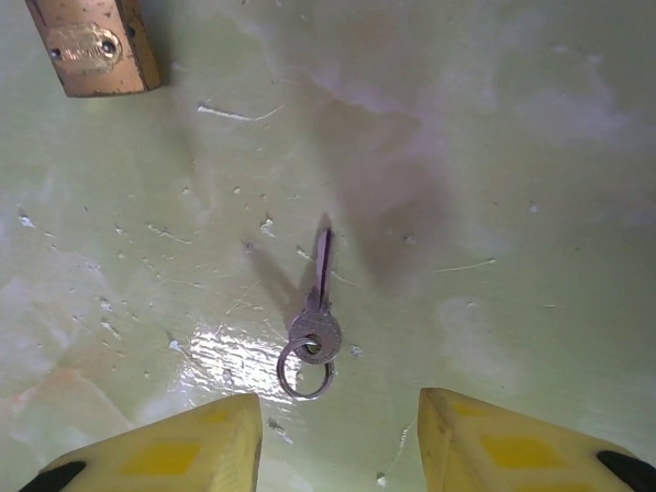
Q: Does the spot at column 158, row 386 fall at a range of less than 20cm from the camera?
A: yes
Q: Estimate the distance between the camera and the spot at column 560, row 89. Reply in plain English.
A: The distance from the camera to the spot at column 560, row 89 is 9.3cm.
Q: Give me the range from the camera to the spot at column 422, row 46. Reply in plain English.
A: In this image, the depth of the spot at column 422, row 46 is roughly 10.1cm.
